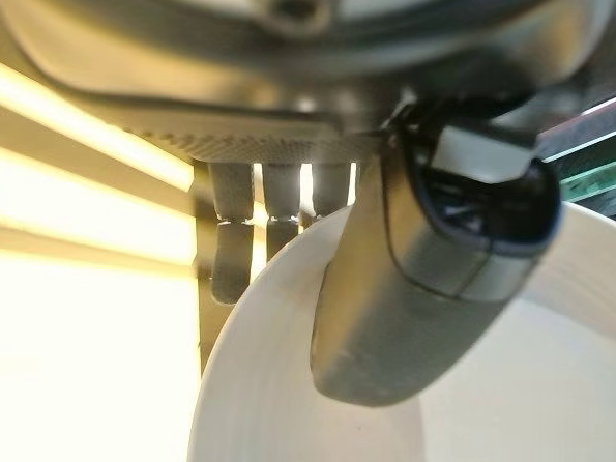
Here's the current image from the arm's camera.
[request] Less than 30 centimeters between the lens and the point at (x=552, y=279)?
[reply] yes
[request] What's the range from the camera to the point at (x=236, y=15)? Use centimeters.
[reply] about 4.5 centimeters
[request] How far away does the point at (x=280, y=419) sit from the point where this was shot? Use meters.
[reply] about 0.117 meters
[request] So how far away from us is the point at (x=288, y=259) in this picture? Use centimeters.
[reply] about 11.5 centimeters
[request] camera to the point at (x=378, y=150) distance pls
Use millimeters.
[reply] about 66 millimeters
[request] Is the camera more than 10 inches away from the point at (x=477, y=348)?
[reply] no
